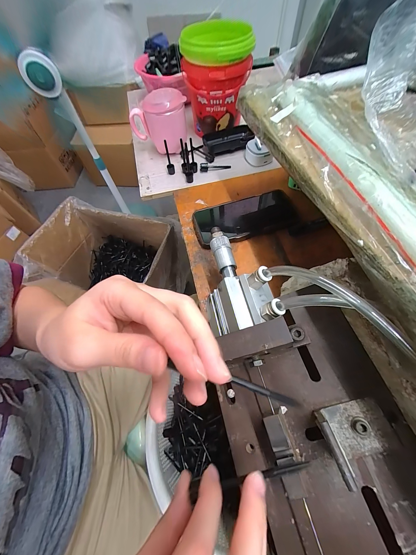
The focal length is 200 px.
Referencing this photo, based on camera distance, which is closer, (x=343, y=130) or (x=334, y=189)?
(x=334, y=189)

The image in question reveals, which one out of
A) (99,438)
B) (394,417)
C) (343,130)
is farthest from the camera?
(99,438)

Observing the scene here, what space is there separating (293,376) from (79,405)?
31.5 centimetres

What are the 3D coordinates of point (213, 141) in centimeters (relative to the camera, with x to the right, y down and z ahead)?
(1.3, -30.0, 44.7)

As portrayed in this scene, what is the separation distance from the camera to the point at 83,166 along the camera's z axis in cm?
144.2

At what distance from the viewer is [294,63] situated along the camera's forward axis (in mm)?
357

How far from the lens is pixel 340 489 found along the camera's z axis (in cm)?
15.7

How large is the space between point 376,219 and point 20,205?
5.743 ft

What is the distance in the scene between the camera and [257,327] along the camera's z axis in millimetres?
158

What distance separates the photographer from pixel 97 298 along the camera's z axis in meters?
0.127

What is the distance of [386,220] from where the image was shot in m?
0.135

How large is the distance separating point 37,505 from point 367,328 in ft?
1.256

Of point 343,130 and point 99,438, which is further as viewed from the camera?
point 99,438

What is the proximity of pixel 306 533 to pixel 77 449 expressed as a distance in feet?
0.905

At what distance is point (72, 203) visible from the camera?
0.796m

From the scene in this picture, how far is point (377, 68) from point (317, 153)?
106mm

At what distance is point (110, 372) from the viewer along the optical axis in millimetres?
358

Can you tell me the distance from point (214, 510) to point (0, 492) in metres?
0.170

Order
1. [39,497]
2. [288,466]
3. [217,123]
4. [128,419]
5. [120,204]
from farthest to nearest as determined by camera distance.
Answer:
[120,204] > [217,123] > [128,419] > [39,497] > [288,466]

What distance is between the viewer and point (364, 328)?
0.203 meters

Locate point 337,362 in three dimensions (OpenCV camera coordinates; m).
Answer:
(0.121, 0.079, 0.189)

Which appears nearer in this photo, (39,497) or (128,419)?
(39,497)

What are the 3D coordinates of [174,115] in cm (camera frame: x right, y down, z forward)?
(-6.2, -30.2, 37.8)
